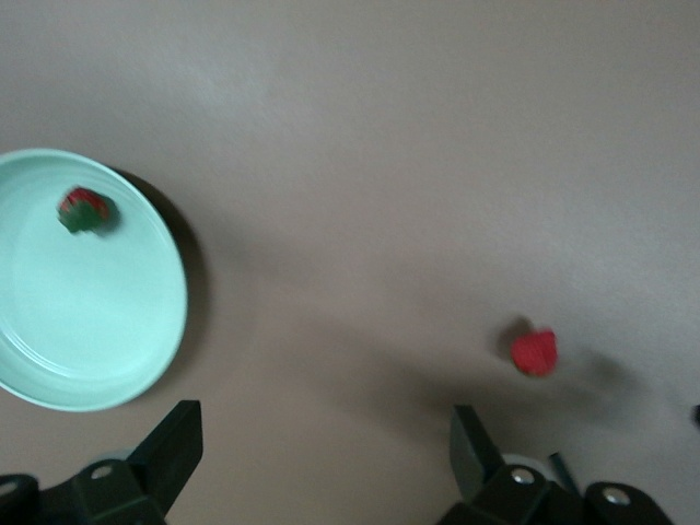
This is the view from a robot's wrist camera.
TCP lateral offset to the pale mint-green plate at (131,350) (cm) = left: 17
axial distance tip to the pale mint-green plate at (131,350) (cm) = 17
